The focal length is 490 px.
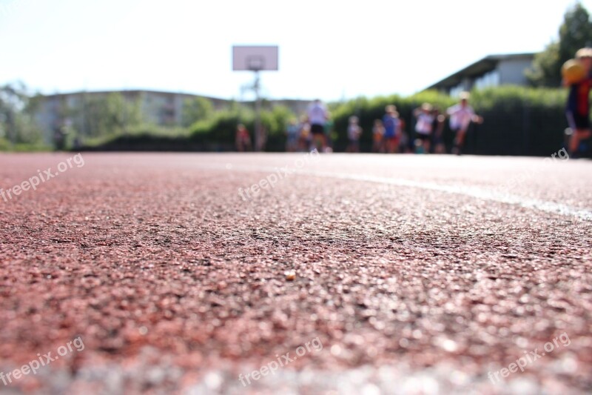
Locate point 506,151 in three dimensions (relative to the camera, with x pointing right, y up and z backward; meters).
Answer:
(7.96, 1.73, -18.47)

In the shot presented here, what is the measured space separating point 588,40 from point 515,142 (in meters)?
22.9

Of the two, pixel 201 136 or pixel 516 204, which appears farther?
pixel 201 136

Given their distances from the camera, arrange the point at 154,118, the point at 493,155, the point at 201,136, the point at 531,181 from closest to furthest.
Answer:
1. the point at 531,181
2. the point at 493,155
3. the point at 201,136
4. the point at 154,118

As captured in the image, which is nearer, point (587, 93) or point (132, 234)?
point (132, 234)

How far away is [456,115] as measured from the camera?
13.3 metres

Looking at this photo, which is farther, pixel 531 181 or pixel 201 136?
pixel 201 136

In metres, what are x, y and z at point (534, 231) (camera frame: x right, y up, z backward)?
(0.77, -0.11, -1.57)

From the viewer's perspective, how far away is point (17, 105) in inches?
2776

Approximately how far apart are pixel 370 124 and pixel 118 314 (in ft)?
75.4

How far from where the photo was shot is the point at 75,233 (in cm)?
154

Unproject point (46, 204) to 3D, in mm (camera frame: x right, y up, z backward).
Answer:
(-1186, -32, -2326)

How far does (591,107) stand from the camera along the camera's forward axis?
58.0 feet

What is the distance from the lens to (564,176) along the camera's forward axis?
14.5ft

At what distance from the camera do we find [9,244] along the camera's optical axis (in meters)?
1.36

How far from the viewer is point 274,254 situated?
4.08ft

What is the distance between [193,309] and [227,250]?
1.55 ft

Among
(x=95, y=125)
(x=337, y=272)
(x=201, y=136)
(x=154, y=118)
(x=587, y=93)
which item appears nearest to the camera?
(x=337, y=272)

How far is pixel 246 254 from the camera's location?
1.24m

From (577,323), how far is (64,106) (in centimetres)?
7303

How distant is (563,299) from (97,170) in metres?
5.34

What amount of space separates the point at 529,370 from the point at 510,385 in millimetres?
52

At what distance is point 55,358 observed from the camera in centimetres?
62
